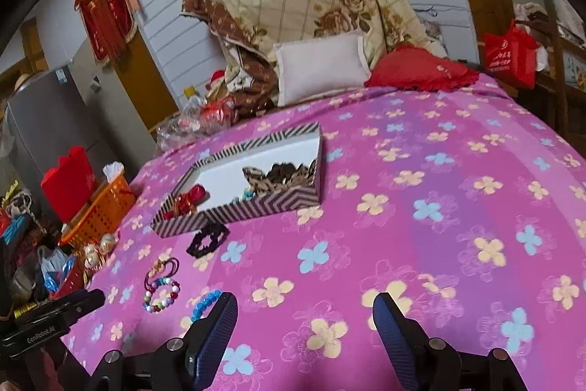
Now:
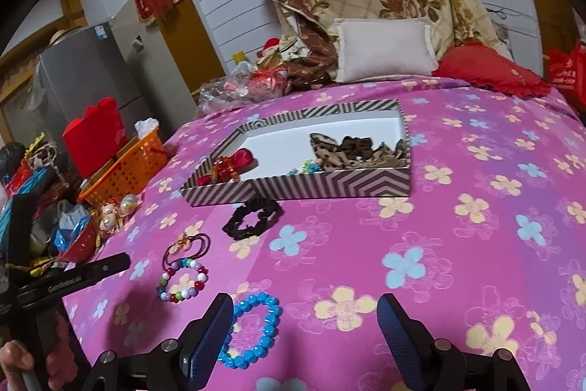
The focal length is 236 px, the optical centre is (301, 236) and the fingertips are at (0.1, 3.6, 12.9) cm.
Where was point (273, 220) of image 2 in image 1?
[223, 239]
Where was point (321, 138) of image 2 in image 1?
[251, 170]
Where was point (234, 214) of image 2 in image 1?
[194, 239]
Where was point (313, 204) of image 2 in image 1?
[250, 222]
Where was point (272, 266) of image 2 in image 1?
[224, 272]
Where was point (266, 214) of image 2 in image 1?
[216, 235]
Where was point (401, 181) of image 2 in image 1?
[310, 194]
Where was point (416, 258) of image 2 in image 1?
[322, 249]
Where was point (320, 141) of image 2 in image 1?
[250, 173]
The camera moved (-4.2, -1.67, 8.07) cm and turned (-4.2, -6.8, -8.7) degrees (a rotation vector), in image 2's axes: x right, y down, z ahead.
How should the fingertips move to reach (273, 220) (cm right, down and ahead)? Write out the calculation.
Match in image 1: (223, 239)
Lens distortion: too large to triangulate
Estimated depth ~ 26.7 cm
Right of the camera = (x - centre x) * depth / focal length = (273 - 301) * 26.7 / 236 = -3.2 cm
Down from the camera = (y - centre y) * depth / focal length = (220 - 236) * 26.7 / 236 = -1.8 cm
From the fingertips = (right, down, depth) - fingertips = (-3.2, -1.8, 26.7) - (0.1, 3.6, 12.9) = (-3.3, -5.4, 13.8) cm
Is that point where the fingertips would close? no
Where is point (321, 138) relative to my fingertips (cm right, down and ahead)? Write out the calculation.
Match in image 1: (251, 170)
Lens distortion: too large to triangulate
Estimated depth ~ 26.4 cm
Right of the camera ~ 2.3 cm
Down from the camera ~ -11.7 cm
From the fingertips = (right, down, depth) - fingertips = (2.3, -11.7, 26.4) - (0.1, 3.6, 12.9) = (2.2, -15.3, 13.5) cm
Is that point where the fingertips would close? no
